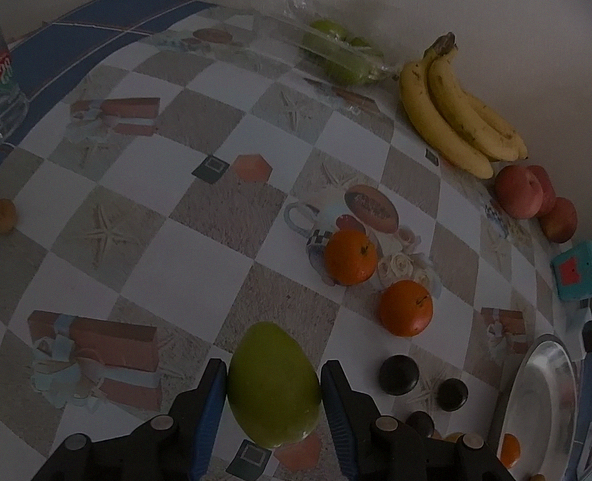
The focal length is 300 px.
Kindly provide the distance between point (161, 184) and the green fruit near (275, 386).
Roughly 6.5 in.

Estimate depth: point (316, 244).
Roughly 8.6 in.

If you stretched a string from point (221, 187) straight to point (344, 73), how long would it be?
Roughly 8.6 in.

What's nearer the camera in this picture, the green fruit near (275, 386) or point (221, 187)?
The green fruit near (275, 386).

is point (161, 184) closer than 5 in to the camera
No.

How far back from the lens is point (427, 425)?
Roughly 6.5 in.

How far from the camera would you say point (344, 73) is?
Roughly 12.2 in.

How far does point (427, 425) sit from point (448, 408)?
Roughly 1.3 in.

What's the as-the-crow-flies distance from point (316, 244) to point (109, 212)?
Roughly 6.0 in.

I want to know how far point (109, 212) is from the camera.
Roughly 7.1 in.

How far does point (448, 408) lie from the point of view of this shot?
Roughly 7.2 in.

